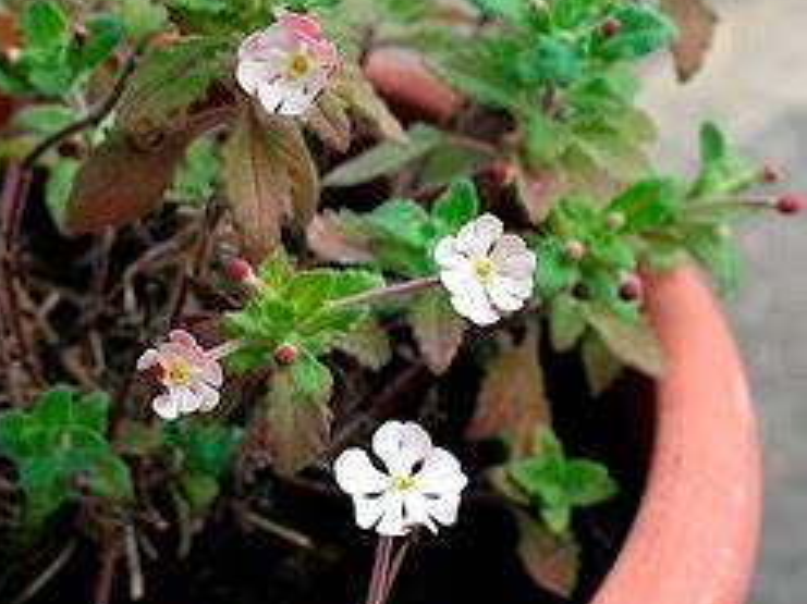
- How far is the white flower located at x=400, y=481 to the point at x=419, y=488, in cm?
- 0.6 cm
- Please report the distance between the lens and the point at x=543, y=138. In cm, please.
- 134.4 cm
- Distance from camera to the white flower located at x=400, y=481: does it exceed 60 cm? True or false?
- true
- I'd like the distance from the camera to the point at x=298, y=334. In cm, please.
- 126.6 cm
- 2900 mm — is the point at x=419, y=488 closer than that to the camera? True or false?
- true
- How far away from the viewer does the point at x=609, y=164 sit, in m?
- 1.357 m
